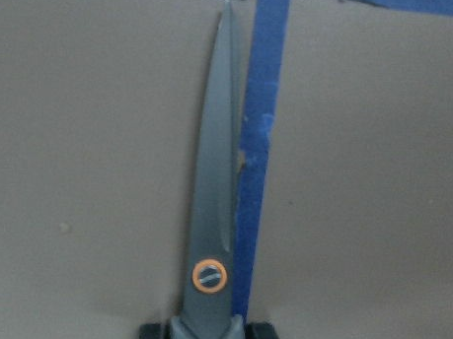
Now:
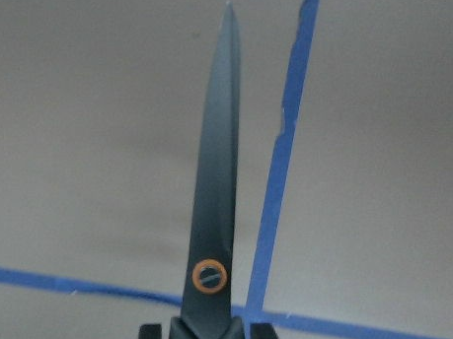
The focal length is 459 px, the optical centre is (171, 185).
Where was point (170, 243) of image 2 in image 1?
out of view
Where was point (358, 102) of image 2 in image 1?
[336, 322]
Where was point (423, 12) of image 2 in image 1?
[432, 179]
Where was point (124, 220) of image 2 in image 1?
out of view
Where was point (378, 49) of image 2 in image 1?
[363, 239]
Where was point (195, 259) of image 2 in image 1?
moved
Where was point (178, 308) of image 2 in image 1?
out of view
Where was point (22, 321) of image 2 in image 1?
out of view
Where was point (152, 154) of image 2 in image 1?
out of view
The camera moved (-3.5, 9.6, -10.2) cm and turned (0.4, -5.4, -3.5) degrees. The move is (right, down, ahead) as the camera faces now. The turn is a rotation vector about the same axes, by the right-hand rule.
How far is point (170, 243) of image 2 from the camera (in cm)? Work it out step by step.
In image 1: out of view, so can't triangulate
Estimated depth ≈ 26.9 cm
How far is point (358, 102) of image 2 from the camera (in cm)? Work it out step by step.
In image 1: (336, 322)
Lens distortion: small
With the camera's turn undone = (336, 322) rotated by (-0.4, 5.4, 3.5) degrees = (378, 342)
Disparity in y = 342 − 102 = 240 px
Pixels from centre = 342 − 185 = 157 px
Depth = (focal length × move down − pixels from centre × move ahead) / disparity = (459 × 9.6 − 157 × (-10.2)) / 240 = (4406.4 − (-1601.4)) / 240 = 6007.8 / 240 = 25.0 cm
